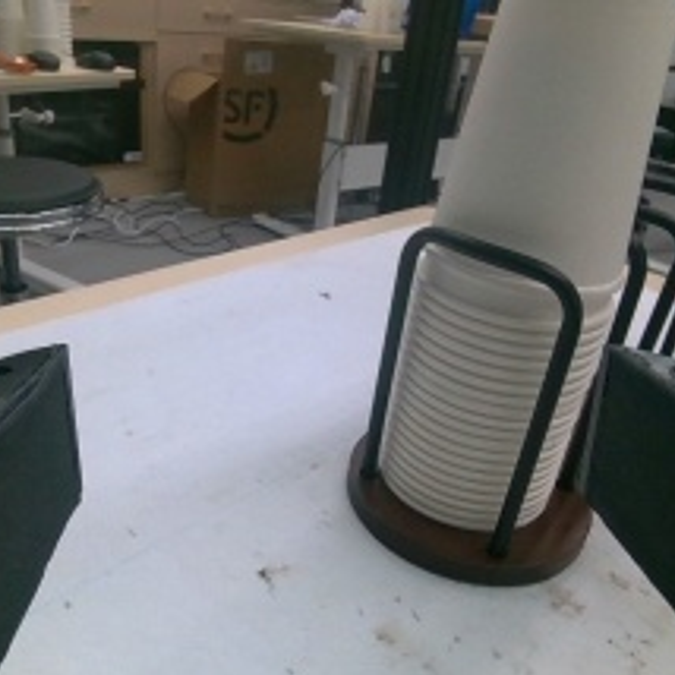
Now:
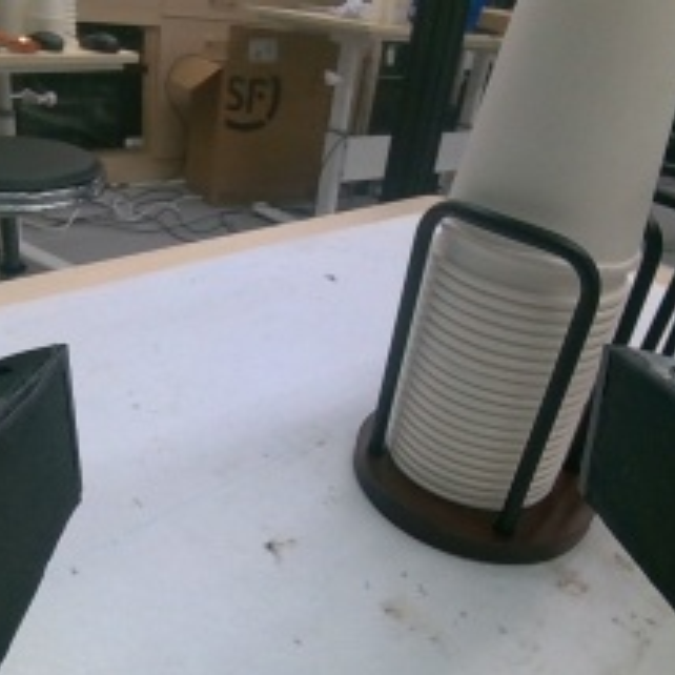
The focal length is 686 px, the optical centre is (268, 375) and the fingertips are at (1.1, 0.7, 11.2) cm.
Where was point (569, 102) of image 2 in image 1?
[545, 129]
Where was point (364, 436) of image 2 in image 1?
[357, 458]
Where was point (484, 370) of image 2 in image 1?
[473, 394]
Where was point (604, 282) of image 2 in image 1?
[586, 305]
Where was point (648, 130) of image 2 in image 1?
[626, 154]
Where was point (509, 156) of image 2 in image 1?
[488, 182]
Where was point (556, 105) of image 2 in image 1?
[533, 132]
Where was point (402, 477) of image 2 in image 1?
[394, 500]
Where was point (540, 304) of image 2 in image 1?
[525, 328]
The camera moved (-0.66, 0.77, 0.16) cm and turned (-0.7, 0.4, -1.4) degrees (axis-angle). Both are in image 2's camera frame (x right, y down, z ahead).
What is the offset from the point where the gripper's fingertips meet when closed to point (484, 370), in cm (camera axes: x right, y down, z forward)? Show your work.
In image 1: (473, 394)
Lens distortion: small
Corrected for the turn = (473, 394) rotated by (0.7, -0.4, 1.4) degrees = (467, 391)
Parallax in y = 391 - 370 = 21 px
Pixels from centre = 391 - 375 = 16 px
Depth = (focal length · move down - pixels from centre · move ahead) / parallax = (686 · 0.77 - 16 · 0.16) / 21 = (528.22 - 2.56) / 21 = 525.66 / 21 = 25.0 cm
Right of the camera = (x - centre x) · depth / focal length = (484 - 268) · 25.0 / 686 = 7.9 cm
Down from the camera = (y - centre y) · depth / focal length = (370 - 375) · 25.0 / 686 = -0.2 cm
Offset = (right, down, depth) - fingertips = (7.9, -0.2, 25.0) - (1.1, 0.7, 11.2) = (6.8, -0.9, 13.8) cm
Would closing now pinch that exact spot? no
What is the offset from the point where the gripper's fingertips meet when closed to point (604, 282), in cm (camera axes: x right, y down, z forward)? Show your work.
In image 1: (586, 305)
Lens distortion: small
Corrected for the turn = (586, 305) rotated by (0.7, -0.4, 1.4) degrees = (582, 304)
Parallax in x = 582 - 604 = -22 px
Pixels from centre = 582 - 268 = 314 px
Depth = (focal length · move right - pixels from centre · move ahead) / parallax = (686 · (-0.66) - 314 · 0.16) / (-22) = (-452.76 - 50.24) / (-22) = -503 / (-22) = 22.9 cm
Right of the camera = (x - centre x) · depth / focal length = (604 - 268) · 22.9 / 686 = 11.2 cm
Down from the camera = (y - centre y) · depth / focal length = (282 - 375) · 22.9 / 686 = -3.1 cm
Offset = (right, down, depth) - fingertips = (11.2, -3.1, 22.9) - (1.1, 0.7, 11.2) = (10.1, -3.8, 11.7) cm
Would closing now pinch that exact spot? no
